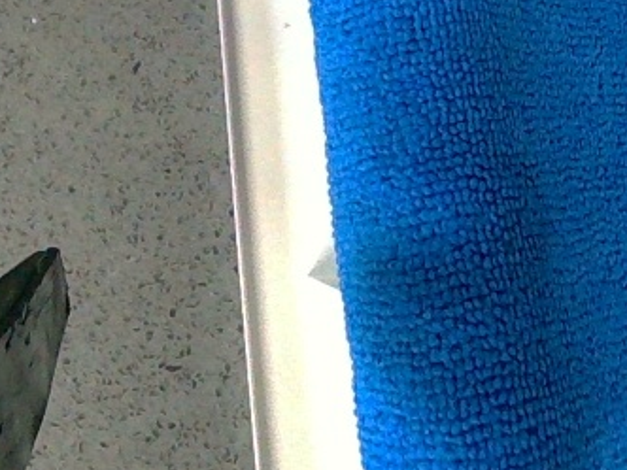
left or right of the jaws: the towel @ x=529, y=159 Right!
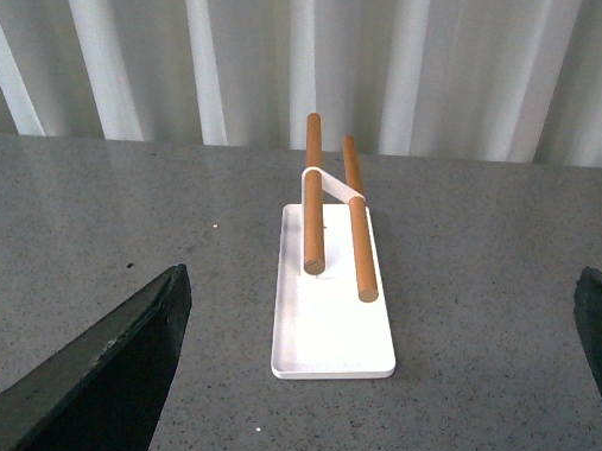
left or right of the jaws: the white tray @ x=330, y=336 Left!
